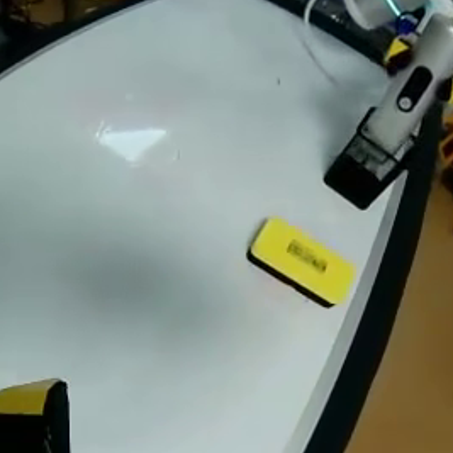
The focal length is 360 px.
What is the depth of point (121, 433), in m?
0.25
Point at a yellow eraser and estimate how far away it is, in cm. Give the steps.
Pixel: (285, 251)
Edges: (258, 235), (348, 290)
Size in pixels = sqrt((348 - 258)^2 + (290 - 235)^2) = 105 px
Real size ≈ 11.0 cm
Depth = focal length * real size / size in pixels = 360 * 11.0 / 105 = 37.7 cm
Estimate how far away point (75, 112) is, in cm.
38.7
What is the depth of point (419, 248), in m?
1.63
